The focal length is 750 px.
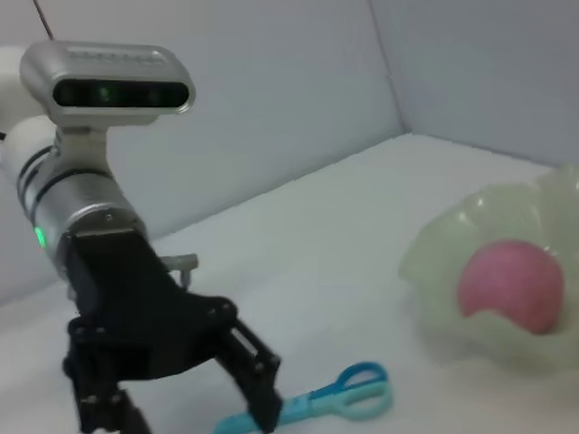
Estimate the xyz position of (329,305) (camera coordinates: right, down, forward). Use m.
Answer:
(0.033, 0.073, 0.622)

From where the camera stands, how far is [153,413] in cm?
54.9

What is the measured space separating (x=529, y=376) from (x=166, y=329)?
231mm

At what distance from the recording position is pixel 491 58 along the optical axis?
2.482 ft

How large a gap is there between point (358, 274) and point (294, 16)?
1.274 ft

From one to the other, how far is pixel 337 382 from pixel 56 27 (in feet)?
1.724

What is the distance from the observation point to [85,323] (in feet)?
1.233

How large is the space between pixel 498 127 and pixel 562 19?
17.0 cm

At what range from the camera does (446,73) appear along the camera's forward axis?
845mm

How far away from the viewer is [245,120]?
3.000 feet

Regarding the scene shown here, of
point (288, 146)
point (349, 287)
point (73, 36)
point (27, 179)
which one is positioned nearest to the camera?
point (27, 179)

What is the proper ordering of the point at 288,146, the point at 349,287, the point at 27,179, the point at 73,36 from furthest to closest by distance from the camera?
the point at 288,146 > the point at 73,36 > the point at 349,287 > the point at 27,179

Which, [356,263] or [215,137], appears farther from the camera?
[215,137]

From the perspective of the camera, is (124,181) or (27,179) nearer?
(27,179)

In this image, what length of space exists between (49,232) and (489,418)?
282mm

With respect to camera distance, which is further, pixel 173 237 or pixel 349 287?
pixel 173 237

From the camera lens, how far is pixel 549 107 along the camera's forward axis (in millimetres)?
709

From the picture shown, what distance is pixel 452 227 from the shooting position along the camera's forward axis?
57.1cm

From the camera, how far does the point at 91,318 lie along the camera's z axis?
379 mm

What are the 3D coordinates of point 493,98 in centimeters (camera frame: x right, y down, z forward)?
(21.0, -12.3, 78.3)

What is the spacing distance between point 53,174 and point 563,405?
1.103 feet

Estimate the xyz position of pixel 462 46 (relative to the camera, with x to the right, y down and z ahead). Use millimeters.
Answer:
(181, -179, 794)

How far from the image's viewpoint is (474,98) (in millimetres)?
814
